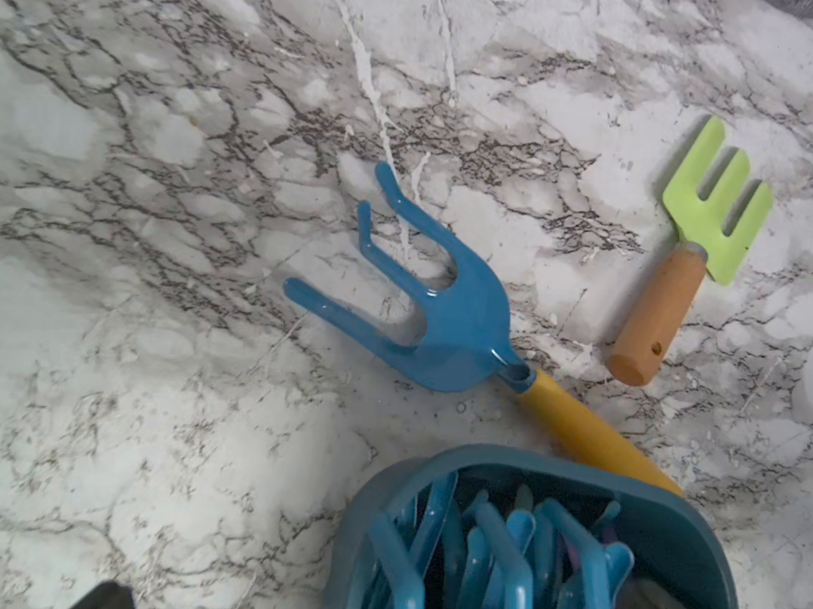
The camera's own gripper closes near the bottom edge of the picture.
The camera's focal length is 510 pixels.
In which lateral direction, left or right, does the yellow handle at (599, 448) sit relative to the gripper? right
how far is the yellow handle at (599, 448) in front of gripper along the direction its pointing 0.123 m
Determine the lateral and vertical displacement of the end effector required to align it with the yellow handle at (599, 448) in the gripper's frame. 0.109 m right and 0.068 m down
